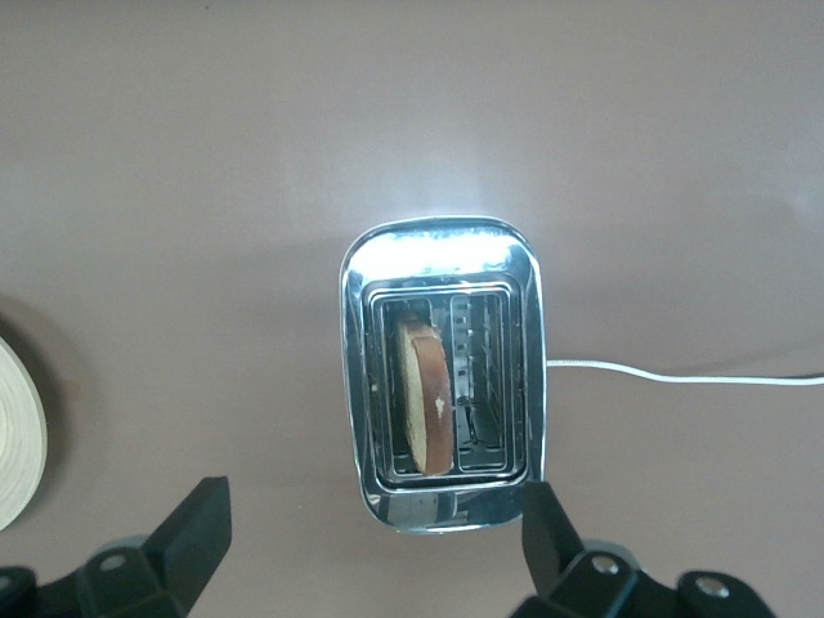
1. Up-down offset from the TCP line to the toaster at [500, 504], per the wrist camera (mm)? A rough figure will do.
120 millimetres down
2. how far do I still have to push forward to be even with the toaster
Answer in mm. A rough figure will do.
219 millimetres
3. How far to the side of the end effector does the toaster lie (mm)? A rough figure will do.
80 millimetres to the right
